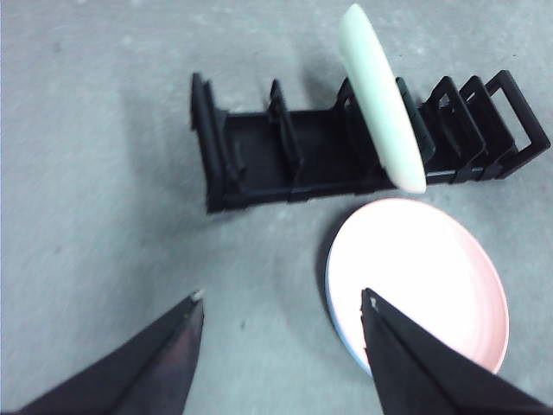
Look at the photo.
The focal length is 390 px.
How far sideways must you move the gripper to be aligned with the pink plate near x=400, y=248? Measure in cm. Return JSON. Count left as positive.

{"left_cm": -13.2}

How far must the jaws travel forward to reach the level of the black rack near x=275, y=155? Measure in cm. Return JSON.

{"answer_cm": 34.2}

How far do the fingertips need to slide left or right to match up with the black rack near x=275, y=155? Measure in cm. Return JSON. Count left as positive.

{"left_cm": 1.0}

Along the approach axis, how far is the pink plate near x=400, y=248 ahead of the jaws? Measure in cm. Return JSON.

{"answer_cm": 29.5}

